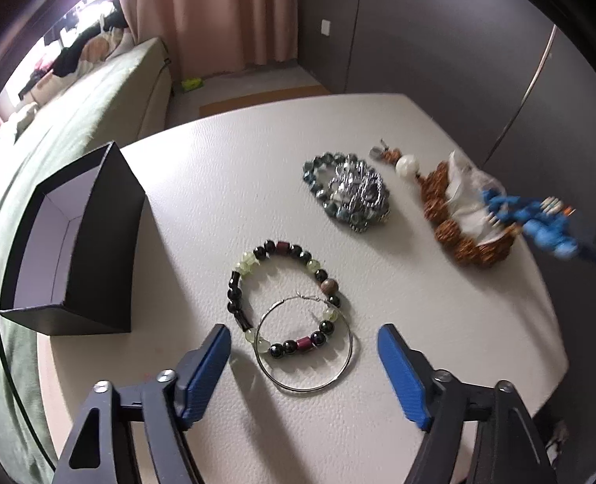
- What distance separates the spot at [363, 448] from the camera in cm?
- about 8.6cm
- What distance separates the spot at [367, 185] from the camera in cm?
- about 14.8cm
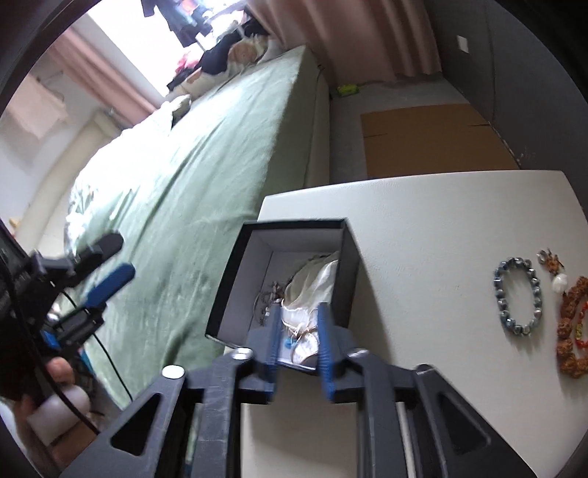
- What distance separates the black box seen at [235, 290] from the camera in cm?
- about 20.2cm
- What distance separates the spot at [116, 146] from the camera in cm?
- about 89.0cm
